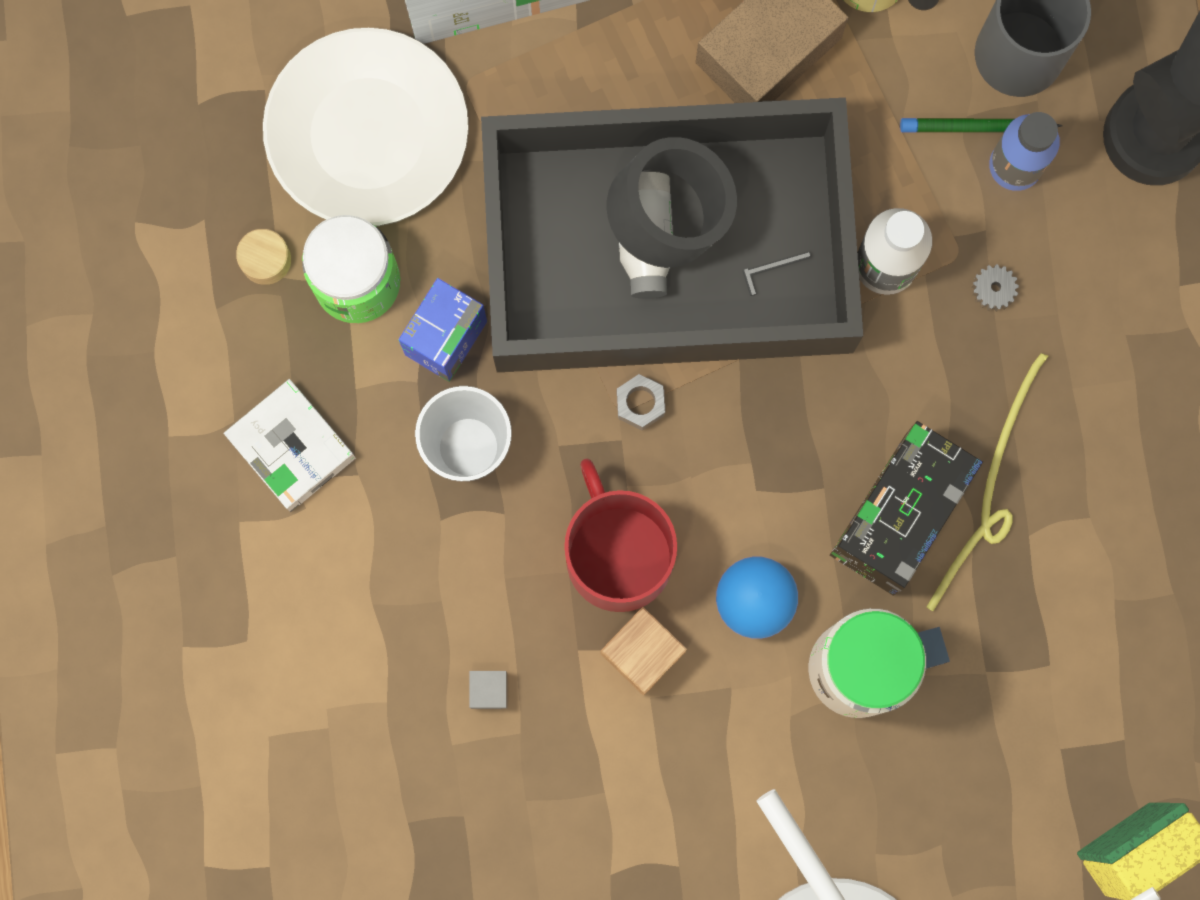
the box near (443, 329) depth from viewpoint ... 1.88 m.
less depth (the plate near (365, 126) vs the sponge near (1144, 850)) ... The sponge.
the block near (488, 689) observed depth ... 1.88 m.
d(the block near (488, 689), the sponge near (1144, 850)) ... 0.65 m.
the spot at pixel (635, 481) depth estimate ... 1.94 m.
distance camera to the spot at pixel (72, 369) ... 1.95 m.
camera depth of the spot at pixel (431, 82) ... 1.97 m.
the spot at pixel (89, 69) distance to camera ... 1.99 m.
